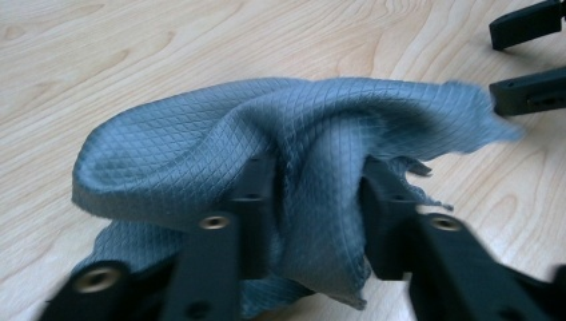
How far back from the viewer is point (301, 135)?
0.306 feet

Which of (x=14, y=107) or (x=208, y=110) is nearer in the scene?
(x=208, y=110)

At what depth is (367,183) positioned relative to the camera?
0.08 meters

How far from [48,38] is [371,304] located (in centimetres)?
24.7

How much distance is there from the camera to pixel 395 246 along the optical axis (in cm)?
7.1

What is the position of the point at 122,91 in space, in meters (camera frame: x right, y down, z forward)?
(-0.095, -0.041, 0.170)

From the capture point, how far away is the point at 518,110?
0.582 ft

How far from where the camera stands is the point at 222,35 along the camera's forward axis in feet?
0.68

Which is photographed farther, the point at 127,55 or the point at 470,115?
the point at 127,55

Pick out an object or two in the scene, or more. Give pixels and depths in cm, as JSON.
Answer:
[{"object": "grey quilted cloth", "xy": [280, 154], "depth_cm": 9.6}]

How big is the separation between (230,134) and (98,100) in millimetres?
115

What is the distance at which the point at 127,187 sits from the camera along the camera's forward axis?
88 millimetres

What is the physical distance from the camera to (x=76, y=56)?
18.2cm

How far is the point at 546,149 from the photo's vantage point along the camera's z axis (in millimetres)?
178

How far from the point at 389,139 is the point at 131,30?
0.19 m

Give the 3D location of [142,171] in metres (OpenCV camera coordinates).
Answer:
(-0.046, 0.004, 0.094)

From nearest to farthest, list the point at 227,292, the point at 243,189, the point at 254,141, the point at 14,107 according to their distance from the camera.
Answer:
the point at 227,292
the point at 243,189
the point at 254,141
the point at 14,107

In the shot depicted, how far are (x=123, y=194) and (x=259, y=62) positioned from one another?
0.447 ft
